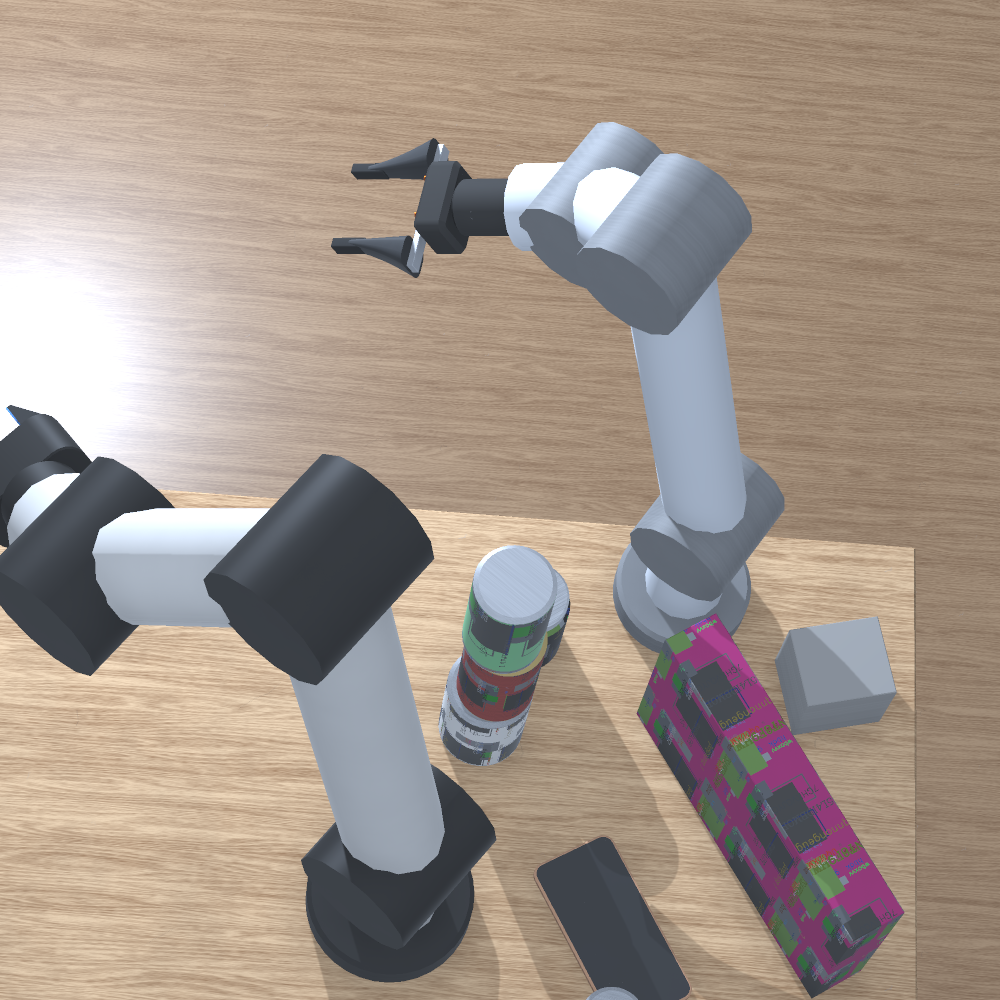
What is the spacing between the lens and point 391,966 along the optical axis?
8.804 ft

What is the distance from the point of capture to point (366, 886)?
2529 millimetres

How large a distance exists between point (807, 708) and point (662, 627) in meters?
0.15

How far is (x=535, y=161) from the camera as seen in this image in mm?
3792

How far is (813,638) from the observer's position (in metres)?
2.78

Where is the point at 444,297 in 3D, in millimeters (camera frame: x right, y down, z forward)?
(-64, -235, 3712)

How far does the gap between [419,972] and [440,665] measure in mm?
284

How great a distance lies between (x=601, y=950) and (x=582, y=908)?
4.0 centimetres

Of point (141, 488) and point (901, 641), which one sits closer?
point (141, 488)

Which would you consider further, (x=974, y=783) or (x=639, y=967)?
(x=974, y=783)

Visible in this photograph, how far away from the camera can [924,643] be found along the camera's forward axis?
3597mm

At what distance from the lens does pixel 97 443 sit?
360.4 cm

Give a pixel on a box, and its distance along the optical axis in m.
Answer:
(766, 807), 2.611 m

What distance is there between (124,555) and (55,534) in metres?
0.06

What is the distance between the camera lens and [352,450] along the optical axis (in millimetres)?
3628

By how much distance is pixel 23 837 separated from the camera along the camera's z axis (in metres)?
2.73

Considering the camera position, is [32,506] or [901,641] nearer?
[32,506]

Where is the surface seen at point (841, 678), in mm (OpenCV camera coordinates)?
(296, 154, 2771)
